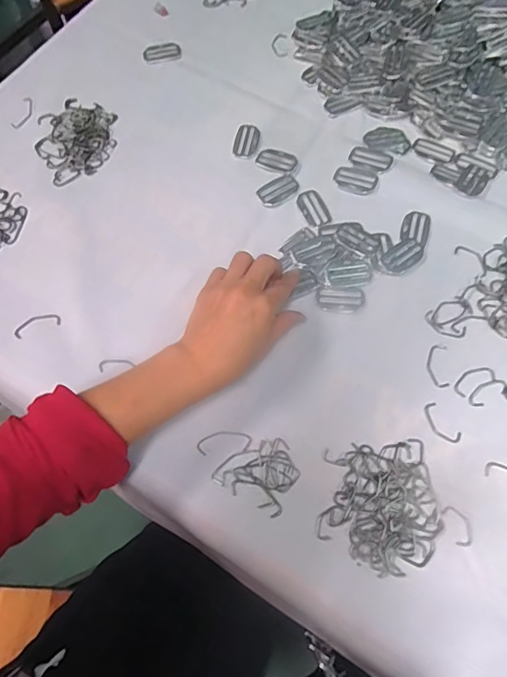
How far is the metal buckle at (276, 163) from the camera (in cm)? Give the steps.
Edge pixels: (257, 156), (296, 166)
Actual size ~ 4.4 cm
Apparent size = sqrt((296 - 257)**2 + (166 - 156)**2) = 40 px
Focal length ~ 450 px
Depth = focal length * actual size / apparent size = 450 * 4.4 / 40 = 49.5 cm
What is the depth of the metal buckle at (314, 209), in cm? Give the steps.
Edge pixels: (303, 191), (324, 225)
Actual size ~ 4.2 cm
Apparent size = sqrt((324 - 303)**2 + (225 - 191)**2) = 40 px
Depth = focal length * actual size / apparent size = 450 * 4.2 / 40 = 47.2 cm
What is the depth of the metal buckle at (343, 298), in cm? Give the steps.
Edge pixels: (316, 298), (365, 300)
Actual size ~ 4.7 cm
Apparent size = sqrt((365 - 316)**2 + (300 - 298)**2) = 49 px
Depth = focal length * actual size / apparent size = 450 * 4.7 / 49 = 43.2 cm
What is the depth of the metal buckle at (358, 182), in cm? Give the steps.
Edge pixels: (333, 178), (377, 183)
Actual size ~ 4.8 cm
Apparent size = sqrt((377 - 333)**2 + (183 - 178)**2) = 44 px
Depth = focal length * actual size / apparent size = 450 * 4.8 / 44 = 49.1 cm
